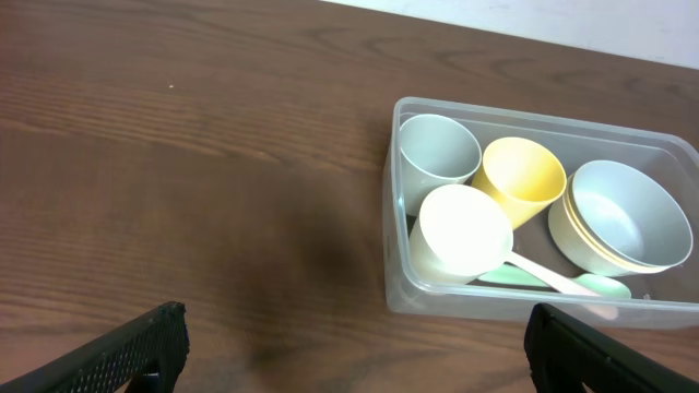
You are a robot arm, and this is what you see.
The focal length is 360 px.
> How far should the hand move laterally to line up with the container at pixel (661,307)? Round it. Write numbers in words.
twenty-two centimetres right
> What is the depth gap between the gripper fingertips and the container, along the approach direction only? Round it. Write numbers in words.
twelve centimetres
